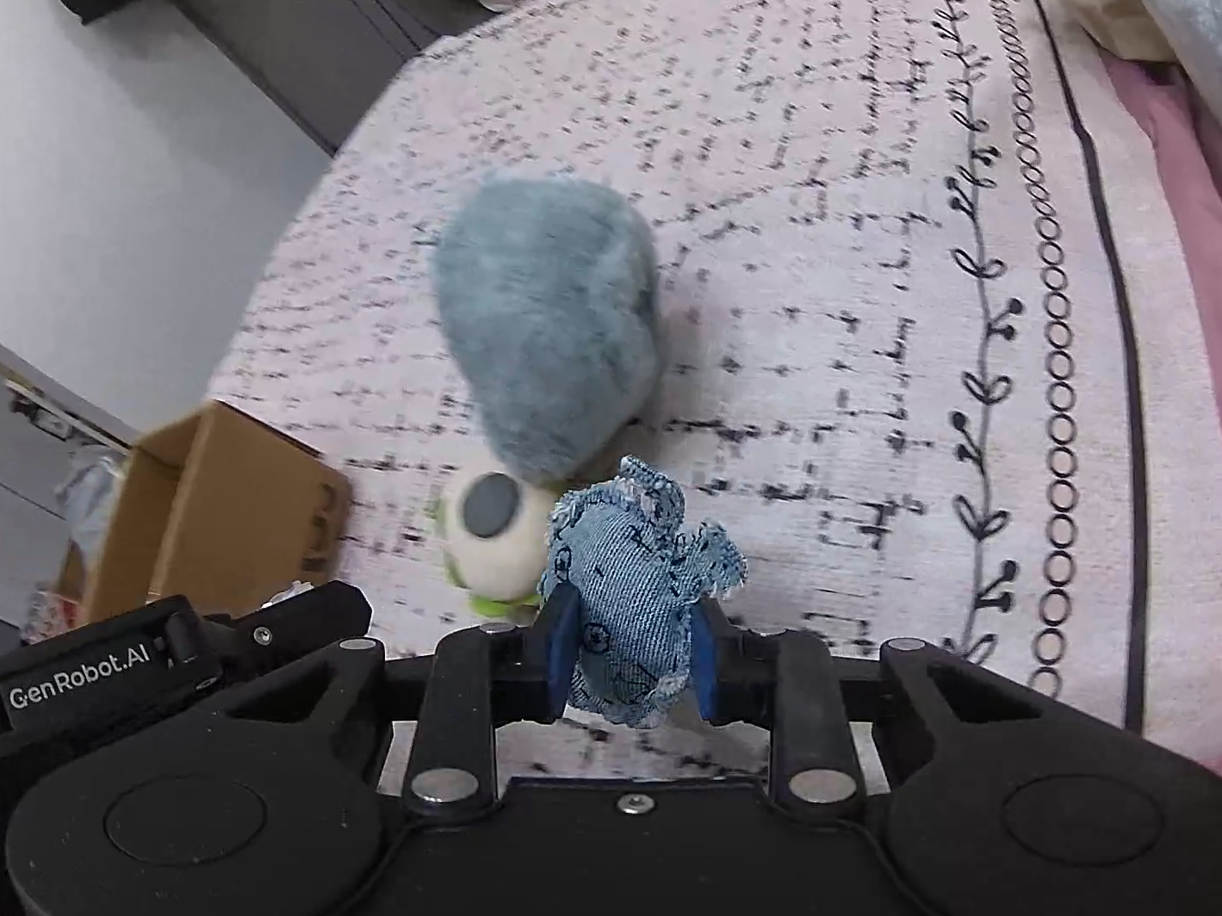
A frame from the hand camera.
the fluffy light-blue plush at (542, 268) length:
9 cm
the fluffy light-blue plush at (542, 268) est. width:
6 cm
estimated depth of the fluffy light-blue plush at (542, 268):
17 cm
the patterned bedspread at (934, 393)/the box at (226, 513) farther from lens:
The box
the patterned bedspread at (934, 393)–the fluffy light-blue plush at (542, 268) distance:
12 cm
